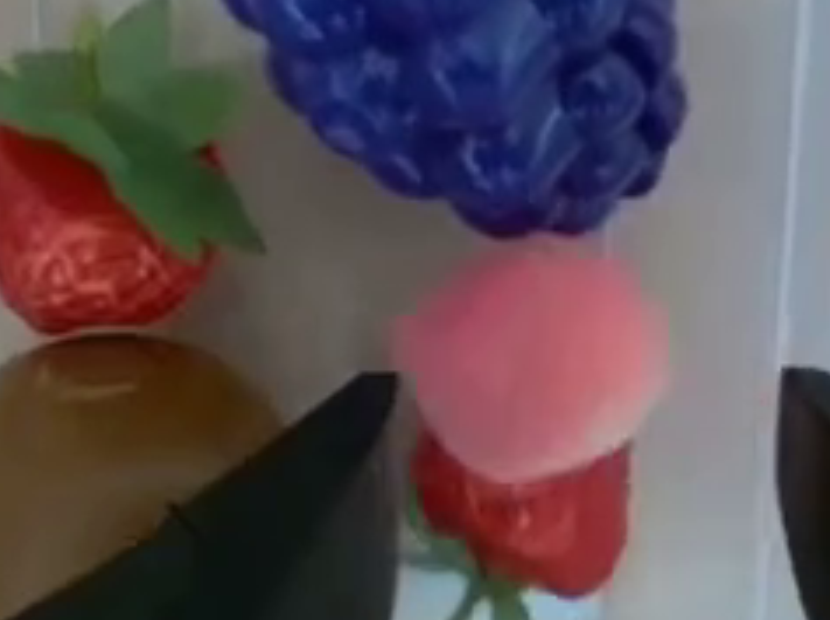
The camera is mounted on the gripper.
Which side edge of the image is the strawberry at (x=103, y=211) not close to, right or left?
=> right
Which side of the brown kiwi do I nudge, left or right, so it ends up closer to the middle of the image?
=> left
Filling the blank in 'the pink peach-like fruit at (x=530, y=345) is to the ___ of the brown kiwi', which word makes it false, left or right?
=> left
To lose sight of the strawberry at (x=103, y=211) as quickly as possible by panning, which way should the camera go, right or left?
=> right
